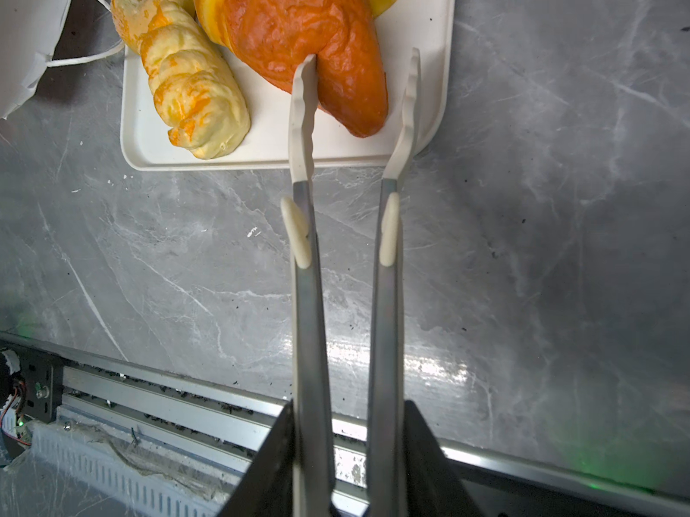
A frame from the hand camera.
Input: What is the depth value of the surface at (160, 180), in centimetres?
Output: Approx. 28.5 centimetres
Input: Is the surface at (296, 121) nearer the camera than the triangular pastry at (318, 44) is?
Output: Yes
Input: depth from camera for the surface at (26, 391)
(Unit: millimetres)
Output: Approx. 362 millimetres
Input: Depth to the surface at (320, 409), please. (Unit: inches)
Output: Approx. 3.1 inches
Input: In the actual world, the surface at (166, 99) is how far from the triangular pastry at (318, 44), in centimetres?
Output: Approx. 12.7 centimetres
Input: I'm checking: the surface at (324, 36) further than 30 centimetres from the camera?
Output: No
